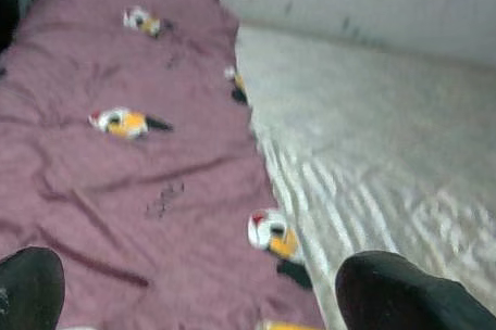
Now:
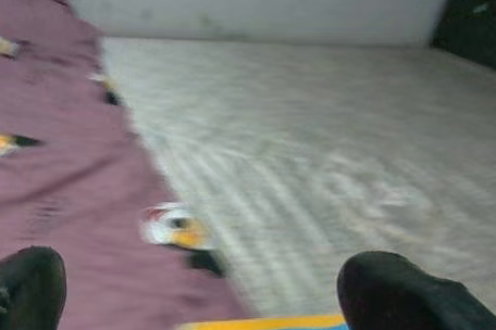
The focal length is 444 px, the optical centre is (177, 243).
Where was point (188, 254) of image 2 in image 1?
[279, 261]
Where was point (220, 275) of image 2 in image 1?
[301, 286]
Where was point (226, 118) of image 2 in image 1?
[342, 134]
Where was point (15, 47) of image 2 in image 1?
[157, 26]
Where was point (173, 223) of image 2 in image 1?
[271, 229]
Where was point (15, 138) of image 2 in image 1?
[150, 121]
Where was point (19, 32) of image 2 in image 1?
[167, 12]
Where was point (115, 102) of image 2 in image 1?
[242, 99]
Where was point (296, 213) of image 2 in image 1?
[387, 244]
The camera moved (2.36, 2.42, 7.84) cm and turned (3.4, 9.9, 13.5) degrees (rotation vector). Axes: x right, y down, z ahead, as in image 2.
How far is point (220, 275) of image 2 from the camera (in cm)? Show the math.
In image 1: (301, 286)
Lens distortion: small
With the camera's turn undone = (301, 286) rotated by (-3.4, -9.9, -13.5) degrees = (232, 290)
Disparity in y = 290 - 275 = 15 px
Pixels from centre = 290 - 243 = 47 px
Depth = (focal length * move down - pixels from centre * move ahead) / disparity = (444 * 2.42 - 47 * 7.84) / 15 = (1074.48 - 368.48) / 15 = 706 / 15 = 47.1 cm
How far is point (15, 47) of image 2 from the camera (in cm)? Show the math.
In image 1: (157, 26)
Lens distortion: small
With the camera's turn undone = (157, 26) rotated by (-3.4, -9.9, -13.5) degrees = (33, 71)
Disparity in y = 71 - 47 = 24 px
Pixels from centre = 71 - 243 = -172 px
Depth = (focal length * move down - pixels from centre * move ahead) / disparity = (444 * 2.42 - (-172) * 7.84) / 24 = (1074.48 - (-1348.48)) / 24 = 2422.96 / 24 = 101.0 cm
